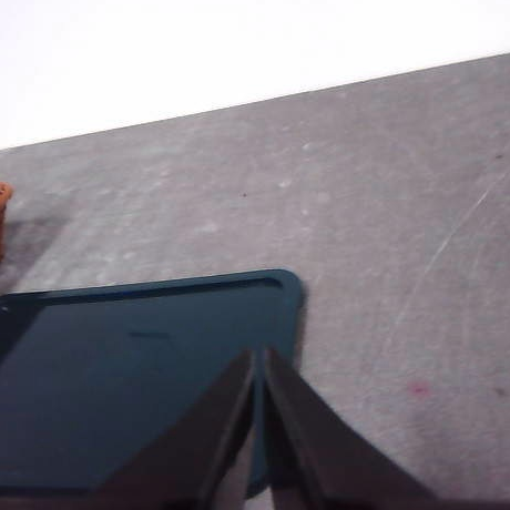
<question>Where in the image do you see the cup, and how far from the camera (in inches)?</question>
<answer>I don't see the cup anywhere in the frame.</answer>
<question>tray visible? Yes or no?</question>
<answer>yes</answer>
